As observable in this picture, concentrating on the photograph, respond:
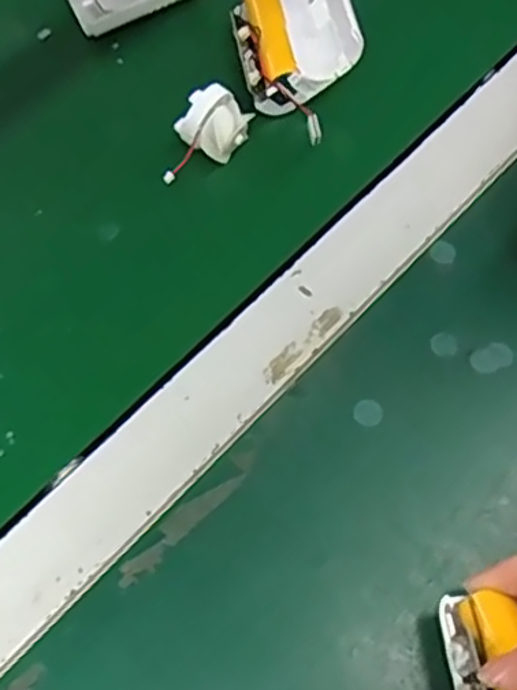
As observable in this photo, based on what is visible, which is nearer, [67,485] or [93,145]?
[67,485]

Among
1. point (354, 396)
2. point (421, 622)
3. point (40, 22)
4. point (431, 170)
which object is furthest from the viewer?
point (40, 22)

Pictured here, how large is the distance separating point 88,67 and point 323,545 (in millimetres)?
305

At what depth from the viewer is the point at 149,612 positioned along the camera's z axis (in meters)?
0.32

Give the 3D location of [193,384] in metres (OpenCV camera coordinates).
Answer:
(-0.030, 0.018, 0.367)

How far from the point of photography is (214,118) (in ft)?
1.34

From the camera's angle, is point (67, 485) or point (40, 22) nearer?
point (67, 485)

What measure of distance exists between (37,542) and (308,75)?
10.74 inches

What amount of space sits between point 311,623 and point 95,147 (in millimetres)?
273

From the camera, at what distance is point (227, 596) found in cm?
33.0

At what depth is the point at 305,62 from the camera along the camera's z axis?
0.43 meters

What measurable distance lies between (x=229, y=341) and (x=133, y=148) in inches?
5.14

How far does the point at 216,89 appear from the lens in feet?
1.35

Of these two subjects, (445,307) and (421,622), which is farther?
(445,307)

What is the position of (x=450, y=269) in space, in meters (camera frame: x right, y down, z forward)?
(0.096, -0.038, 0.396)

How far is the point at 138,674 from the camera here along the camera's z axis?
0.31 metres

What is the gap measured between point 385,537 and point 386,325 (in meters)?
0.10

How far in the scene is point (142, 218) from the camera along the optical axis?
410 millimetres

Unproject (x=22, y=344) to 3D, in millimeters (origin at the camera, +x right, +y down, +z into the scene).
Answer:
(-116, 0, 384)

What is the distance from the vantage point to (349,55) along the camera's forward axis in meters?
0.41

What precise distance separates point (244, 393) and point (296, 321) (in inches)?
1.75

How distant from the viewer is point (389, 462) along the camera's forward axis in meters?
0.35

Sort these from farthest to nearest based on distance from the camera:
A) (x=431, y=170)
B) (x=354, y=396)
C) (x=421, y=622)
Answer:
(x=431, y=170) → (x=354, y=396) → (x=421, y=622)
